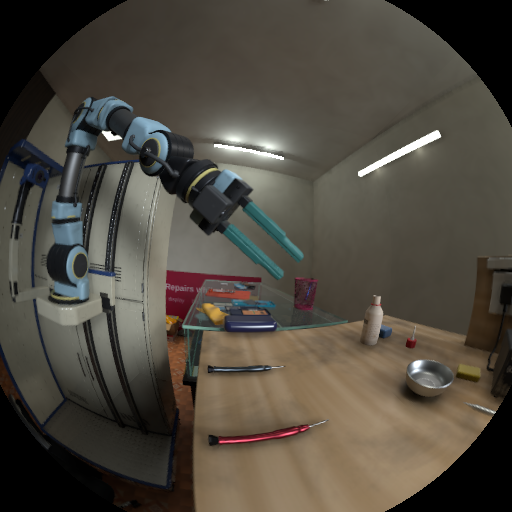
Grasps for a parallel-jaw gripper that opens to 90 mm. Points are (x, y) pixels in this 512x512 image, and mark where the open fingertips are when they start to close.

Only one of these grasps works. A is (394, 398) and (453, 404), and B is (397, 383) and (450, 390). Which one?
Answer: B

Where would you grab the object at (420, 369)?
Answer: [[399, 378], [448, 395]]

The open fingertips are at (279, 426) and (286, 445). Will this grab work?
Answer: Yes

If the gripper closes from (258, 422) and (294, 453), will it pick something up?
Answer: Yes

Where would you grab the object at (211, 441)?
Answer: [[269, 425], [279, 449]]

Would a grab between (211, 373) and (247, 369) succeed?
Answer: No

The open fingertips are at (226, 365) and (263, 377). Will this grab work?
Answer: No

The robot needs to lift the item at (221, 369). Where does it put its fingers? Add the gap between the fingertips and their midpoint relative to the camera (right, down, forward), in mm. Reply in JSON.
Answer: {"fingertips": [[242, 383], [245, 361]], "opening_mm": 57, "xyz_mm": [-17, 164, 206]}

